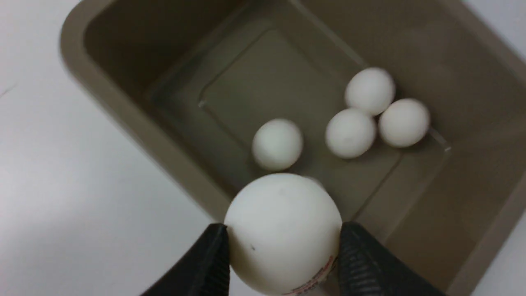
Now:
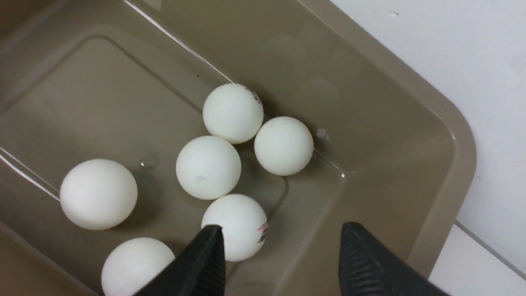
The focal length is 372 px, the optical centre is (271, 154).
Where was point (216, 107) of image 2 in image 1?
[361, 85]
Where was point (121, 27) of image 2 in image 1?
[287, 25]
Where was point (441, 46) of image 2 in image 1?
out of view
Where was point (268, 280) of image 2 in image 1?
[384, 223]
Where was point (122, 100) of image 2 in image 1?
[286, 80]
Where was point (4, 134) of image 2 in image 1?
[211, 96]
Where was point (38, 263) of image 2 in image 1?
[235, 184]
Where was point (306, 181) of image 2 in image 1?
[417, 154]
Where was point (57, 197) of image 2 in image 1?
[243, 143]
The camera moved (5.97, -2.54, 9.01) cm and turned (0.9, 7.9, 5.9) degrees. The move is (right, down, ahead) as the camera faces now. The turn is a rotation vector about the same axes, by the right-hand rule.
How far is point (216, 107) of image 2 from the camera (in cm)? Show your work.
Same point in image 1: (361, 85)
Lens distortion: small
Without the rotation = (361, 85) rotated by (-0.9, -7.9, -5.9) degrees = (301, 86)
Shift in x = 301 − 216 = 85 px
Pixels from centre = 301 − 271 = 30 px
Depth = (focal length × move right − pixels from centre × move ahead) / shift = (372 × 5.97 − 30 × 9.01) / 85 = (2220.84 − 270.3) / 85 = 1950.54 / 85 = 22.9 cm
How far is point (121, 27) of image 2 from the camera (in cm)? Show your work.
Same point in image 1: (287, 25)
Lens distortion: small
Without the rotation = (287, 25) rotated by (-0.9, -7.9, -5.9) degrees = (223, 32)
Shift in x = 223 − 121 = 102 px
Pixels from centre = 223 − 271 = -48 px
Depth = (focal length × move right − pixels from centre × move ahead) / shift = (372 × 5.97 − (-48) × 9.01) / 102 = (2220.84 − (-432.48)) / 102 = 2653.32 / 102 = 26.0 cm
